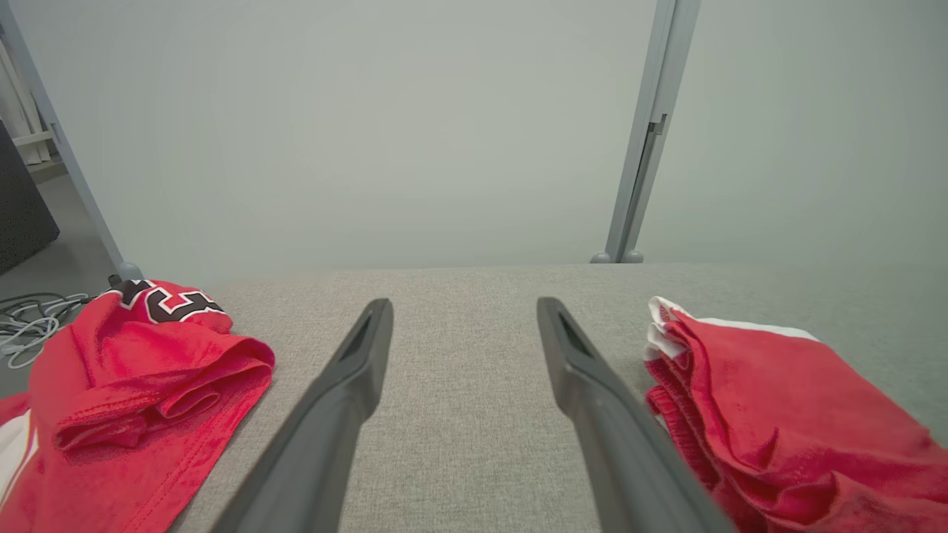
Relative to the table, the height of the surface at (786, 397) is 4 cm.
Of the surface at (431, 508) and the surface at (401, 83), the surface at (401, 83) is higher.
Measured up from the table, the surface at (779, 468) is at 5 cm.
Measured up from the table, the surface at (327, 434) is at 14 cm.
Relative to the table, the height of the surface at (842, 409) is 3 cm.
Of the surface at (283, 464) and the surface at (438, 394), the surface at (283, 464) is higher.
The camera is 19 cm above the table.
